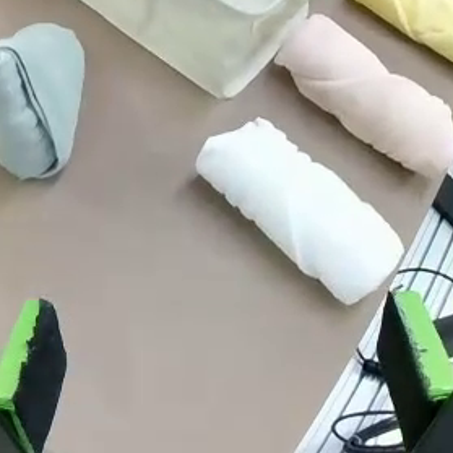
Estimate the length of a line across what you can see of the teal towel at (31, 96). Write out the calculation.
Actual size ~ 15.1 cm
Endpoints: (31, 26), (31, 177)
Size in pixels = 177 - 26 = 151 px
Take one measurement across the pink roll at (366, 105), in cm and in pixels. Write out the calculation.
Actual size ~ 8.1 cm
Endpoints: (349, 129), (390, 73)
Size in pixels = sqrt((390 - 349)**2 + (129 - 73)**2) = 69 px
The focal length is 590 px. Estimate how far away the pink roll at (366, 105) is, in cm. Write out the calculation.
Distance from the camera = focal length * actual size / size in pixels = 590 * 8.1 / 69 = 69.3 cm
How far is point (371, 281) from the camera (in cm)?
54.4
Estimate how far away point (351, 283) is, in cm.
54.8
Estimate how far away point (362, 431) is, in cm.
63.8
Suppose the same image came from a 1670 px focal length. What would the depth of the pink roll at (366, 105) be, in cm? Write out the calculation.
Distance from the camera = focal length * actual size / size in pixels = 1670 * 8.1 / 69 = 196.0 cm
